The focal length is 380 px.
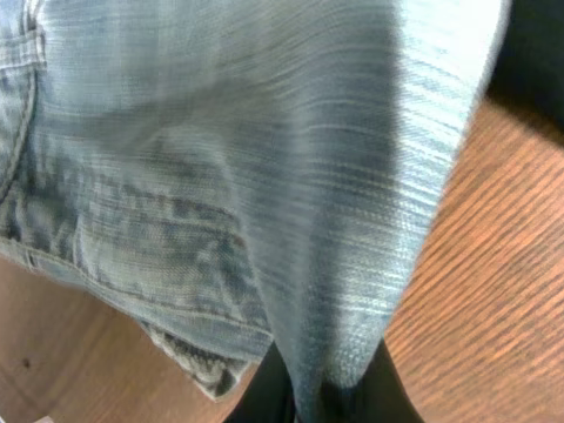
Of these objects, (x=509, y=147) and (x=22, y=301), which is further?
(x=22, y=301)

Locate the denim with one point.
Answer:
[227,176]

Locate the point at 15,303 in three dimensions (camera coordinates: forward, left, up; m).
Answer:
(0.224, 0.151, -0.052)

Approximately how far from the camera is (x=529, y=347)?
0.116 m

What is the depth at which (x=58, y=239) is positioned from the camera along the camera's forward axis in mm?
193

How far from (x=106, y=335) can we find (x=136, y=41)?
0.460ft

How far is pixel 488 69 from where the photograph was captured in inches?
4.24

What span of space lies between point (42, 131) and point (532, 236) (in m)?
0.218

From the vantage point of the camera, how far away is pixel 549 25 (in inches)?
3.87

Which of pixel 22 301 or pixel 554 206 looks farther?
pixel 22 301

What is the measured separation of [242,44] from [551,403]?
6.32 inches

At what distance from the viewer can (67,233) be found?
191 millimetres

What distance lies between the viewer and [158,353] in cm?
18.3

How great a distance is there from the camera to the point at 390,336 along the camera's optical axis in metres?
0.135

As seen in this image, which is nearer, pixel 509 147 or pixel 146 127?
pixel 509 147

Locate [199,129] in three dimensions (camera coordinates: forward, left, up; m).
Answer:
(0.156, 0.033, 0.033)

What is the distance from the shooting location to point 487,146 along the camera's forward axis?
0.375 ft
